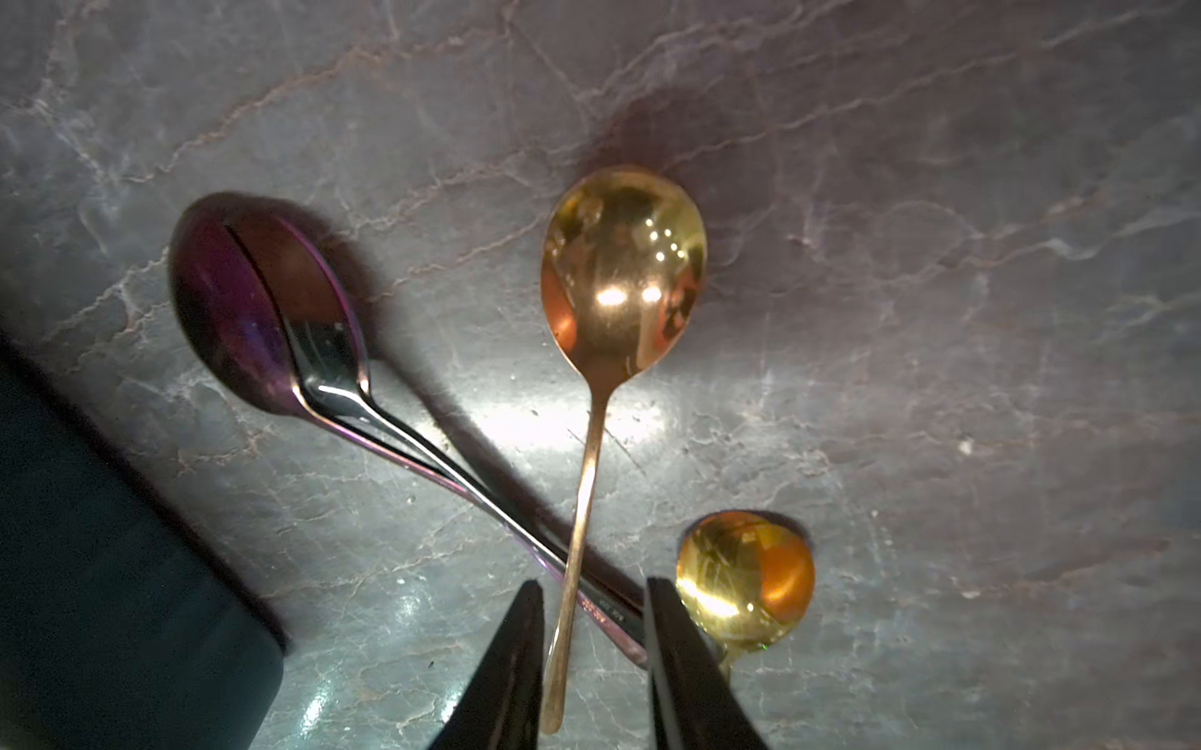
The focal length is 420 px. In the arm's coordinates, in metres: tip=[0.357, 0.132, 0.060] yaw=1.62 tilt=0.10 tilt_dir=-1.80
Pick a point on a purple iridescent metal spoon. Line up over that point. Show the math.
Purple iridescent metal spoon: at (269, 324)
Going straight down, the gripper lands at: (609, 468)
Offset right in the image ≈ -0.086 m
Offset up in the image ≈ 0.050 m
Image right, in the arm's axes = (cos(yaw), sin(yaw)) = (cos(1.62), sin(1.62)) = (-0.049, 0.999)
Image up, in the arm's axes = (-sin(yaw), cos(yaw)) = (-0.999, -0.049)
Move = offset right * image right + offset up * image up = -0.086 * (-0.049, 0.999) + 0.050 * (-0.999, -0.049) = (-0.046, -0.088) m
New position = tip + move = (0.357, 0.132) + (-0.046, -0.088) = (0.311, 0.044) m
Length of the move = sqrt((-0.046)^2 + (-0.088)^2) = 0.099 m
Lined up before the move (within 0.02 m)? 0.099 >= 0.02, so no
